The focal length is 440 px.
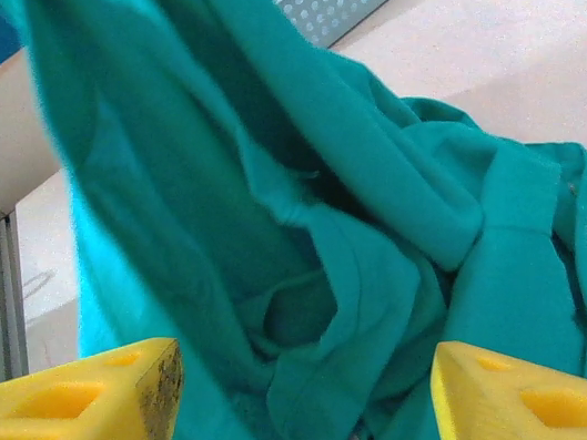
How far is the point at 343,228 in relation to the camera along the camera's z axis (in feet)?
0.445

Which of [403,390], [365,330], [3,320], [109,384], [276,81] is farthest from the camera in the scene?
[3,320]

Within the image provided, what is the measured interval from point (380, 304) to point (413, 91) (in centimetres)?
29.0

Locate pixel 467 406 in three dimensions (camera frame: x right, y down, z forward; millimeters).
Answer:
(31, 33, 76)

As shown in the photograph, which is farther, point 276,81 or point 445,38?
point 445,38

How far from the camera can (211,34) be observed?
11.0 centimetres

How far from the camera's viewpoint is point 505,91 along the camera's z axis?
13.45 inches

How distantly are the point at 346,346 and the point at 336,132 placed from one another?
78 millimetres

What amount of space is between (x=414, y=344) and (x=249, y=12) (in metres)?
0.138

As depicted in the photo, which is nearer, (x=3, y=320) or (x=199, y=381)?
(x=199, y=381)

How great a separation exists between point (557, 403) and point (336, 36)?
1.557 feet

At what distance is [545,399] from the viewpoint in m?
0.071

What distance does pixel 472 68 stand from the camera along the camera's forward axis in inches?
14.74

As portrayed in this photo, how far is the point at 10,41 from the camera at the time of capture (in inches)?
21.48

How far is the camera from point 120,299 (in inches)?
4.58

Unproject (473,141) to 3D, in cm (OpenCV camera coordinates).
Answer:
(8.1, -3.6, 19.3)

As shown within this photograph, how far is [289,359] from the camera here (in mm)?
163
